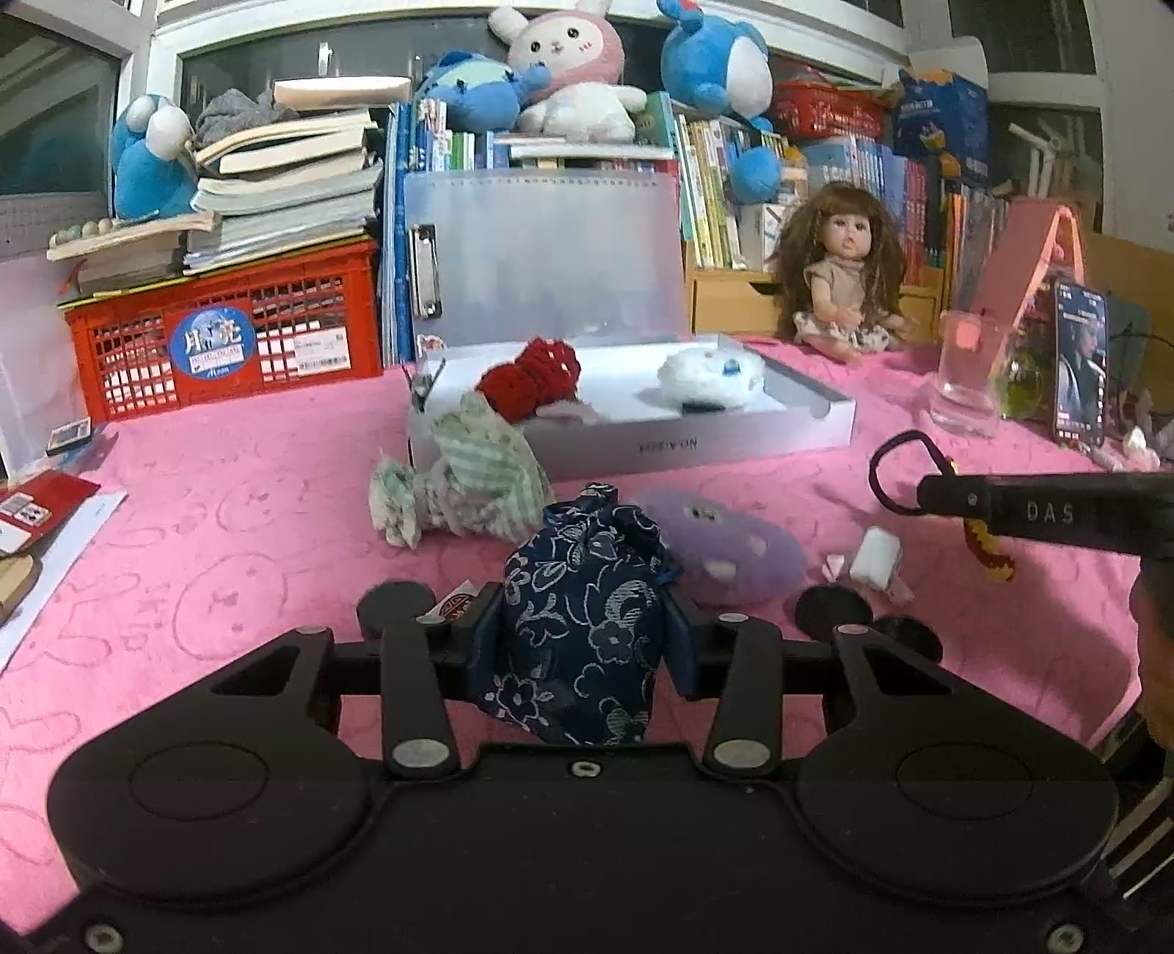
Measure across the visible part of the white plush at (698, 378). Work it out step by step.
Real size ≈ 8.2 cm
Endpoints: (658, 377), (763, 380)
Size in the image = √((763 − 658)² + (380 − 377)²) = 105 px
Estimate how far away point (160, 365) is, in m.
0.457
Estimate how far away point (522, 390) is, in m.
0.387
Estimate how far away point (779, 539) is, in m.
0.205
